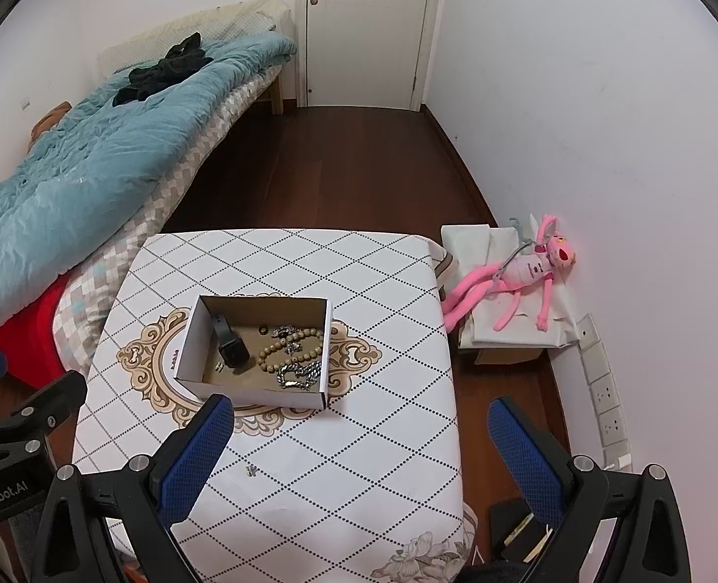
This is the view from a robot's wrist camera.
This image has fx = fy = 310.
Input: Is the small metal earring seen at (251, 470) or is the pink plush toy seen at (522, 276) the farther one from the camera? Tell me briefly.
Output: Farther: the pink plush toy
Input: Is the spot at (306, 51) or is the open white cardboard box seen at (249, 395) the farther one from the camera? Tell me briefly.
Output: Farther: the spot at (306, 51)
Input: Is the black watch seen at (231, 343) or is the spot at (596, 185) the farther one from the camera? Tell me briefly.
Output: Farther: the spot at (596, 185)
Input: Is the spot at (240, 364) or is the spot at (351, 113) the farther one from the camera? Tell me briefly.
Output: Farther: the spot at (351, 113)
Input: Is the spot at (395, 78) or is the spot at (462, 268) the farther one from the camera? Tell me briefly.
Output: Farther: the spot at (395, 78)
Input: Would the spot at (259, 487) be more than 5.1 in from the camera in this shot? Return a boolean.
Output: true
